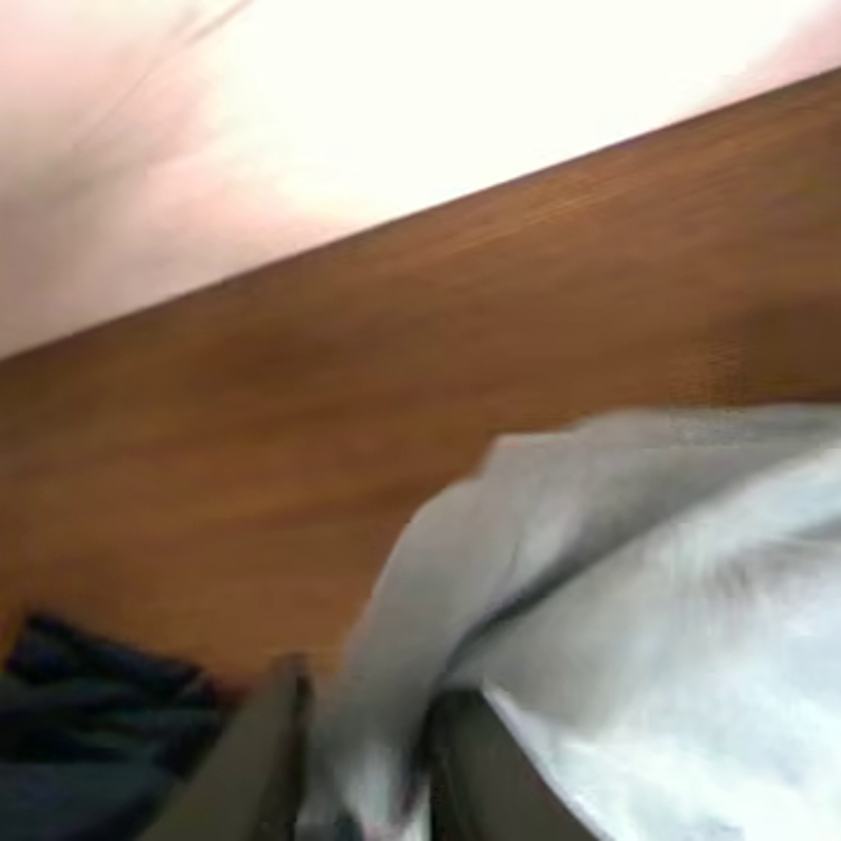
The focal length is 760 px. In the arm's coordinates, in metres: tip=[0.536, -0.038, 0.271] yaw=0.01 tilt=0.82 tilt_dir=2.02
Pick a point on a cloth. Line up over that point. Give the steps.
Cloth: at (108, 716)
Spot straight below the gripper: (621, 648)
Gap right in the picture ~ -0.262 m
Gap up in the picture ~ -0.040 m
Picture right, in the arm's axes = (cos(yaw), sin(yaw)) = (cos(0.01), sin(0.01)) = (1.000, 0.010)
Picture up, in the arm's axes = (-sin(yaw), cos(yaw)) = (-0.010, 1.000)
Move = gap right * picture right + gap up * picture up = -0.262 * (1.000, 0.010) + (-0.040) * (-0.010, 1.000) = (-0.262, -0.043) m
New position = tip + move = (0.536, -0.038) + (-0.262, -0.043) = (0.274, -0.081) m
Distance to move = sqrt((-0.262)**2 + (-0.043)**2) = 0.266 m
Lined up already (within 0.02 m)? 0.266 >= 0.02, so no
